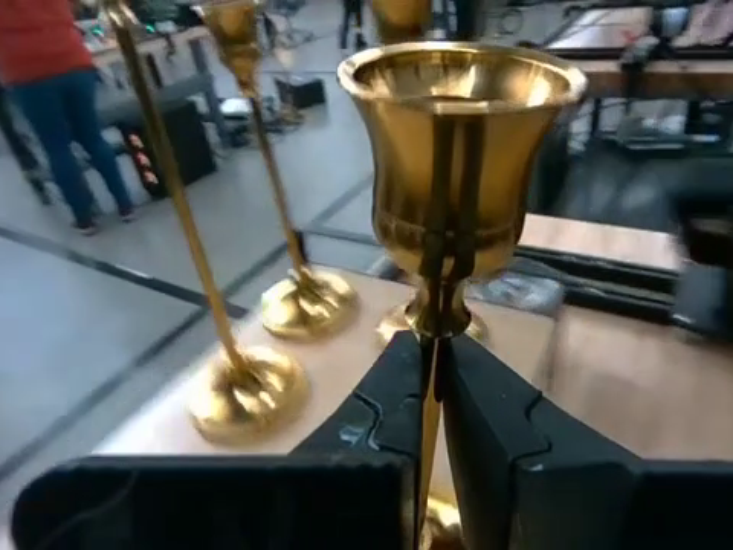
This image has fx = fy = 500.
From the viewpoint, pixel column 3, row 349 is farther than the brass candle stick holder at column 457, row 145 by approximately six feet.
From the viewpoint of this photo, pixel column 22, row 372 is six feet away.
